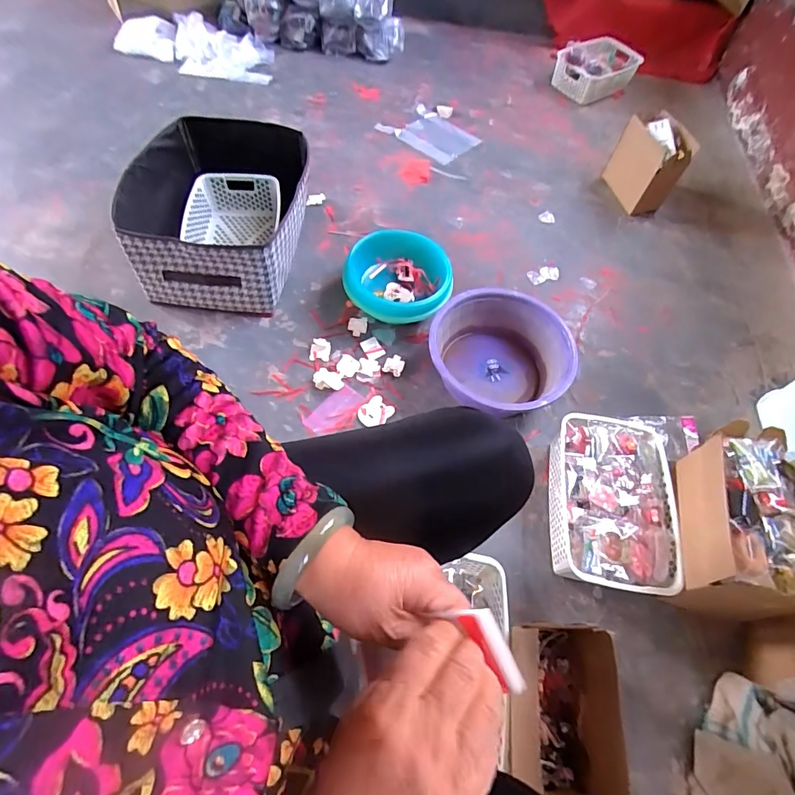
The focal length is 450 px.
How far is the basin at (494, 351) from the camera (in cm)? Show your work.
Edge pixels: (429, 353), (578, 354)
Actual size ≈ 31.0 cm
Apparent size = √((578 - 429)² + (354 - 353)²) = 149 px
Depth = focal length × actual size / apparent size = 450 × 31.0 / 149 = 93.6 cm
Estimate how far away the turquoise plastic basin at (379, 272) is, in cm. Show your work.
Edge pixels: (341, 276), (453, 276)
Actual size ≈ 24.9 cm
Apparent size = 453 - 341 = 112 px
Depth = focal length × actual size / apparent size = 450 × 24.9 / 112 = 100.0 cm
